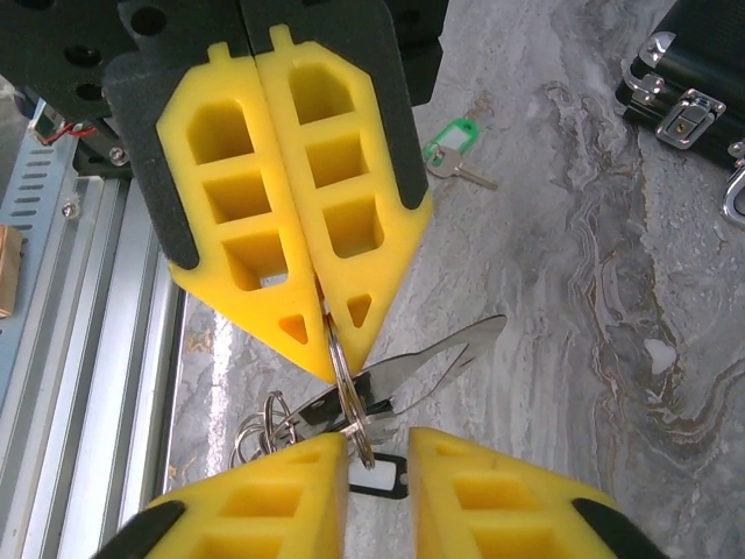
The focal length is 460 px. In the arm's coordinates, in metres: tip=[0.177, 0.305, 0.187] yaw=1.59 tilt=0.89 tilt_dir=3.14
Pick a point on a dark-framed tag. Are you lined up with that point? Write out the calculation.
Dark-framed tag: at (390, 480)
Spot straight below the gripper: (371, 481)
Error right in the image: about 0.010 m
Error up in the image: about 0.001 m
Image right, in the arm's axes = (cos(yaw), sin(yaw)) = (cos(1.59), sin(1.59)) = (-0.019, 1.000)
Image up, in the arm's axes = (-sin(yaw), cos(yaw)) = (-1.000, -0.019)
Move = error right * image right + error up * image up = 0.010 * (-0.019, 1.000) + 0.001 * (-1.000, -0.019) = (-0.001, 0.010) m
Target = tip + move = (0.177, 0.305) + (-0.001, 0.010) = (0.176, 0.315) m
Distance to move = sqrt((-0.001)^2 + 0.010^2) = 0.010 m
Lined up (within 0.02 m)? 0.010 < 0.02, so yes
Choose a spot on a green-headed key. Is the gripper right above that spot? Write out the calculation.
Green-headed key: at (452, 142)
Spot straight below the gripper: (371, 481)
Error right in the image: about 0.062 m
Error up in the image: about 0.230 m
Image right, in the arm's axes = (cos(yaw), sin(yaw)) = (cos(1.59), sin(1.59)) = (-0.019, 1.000)
Image up, in the arm's axes = (-sin(yaw), cos(yaw)) = (-1.000, -0.019)
Move = error right * image right + error up * image up = 0.062 * (-0.019, 1.000) + 0.230 * (-1.000, -0.019) = (-0.231, 0.058) m
Target = tip + move = (0.177, 0.305) + (-0.231, 0.058) = (-0.054, 0.363) m
Distance to move = sqrt((-0.231)^2 + 0.058^2) = 0.238 m
Lined up (within 0.02 m)? 0.238 >= 0.02, so no
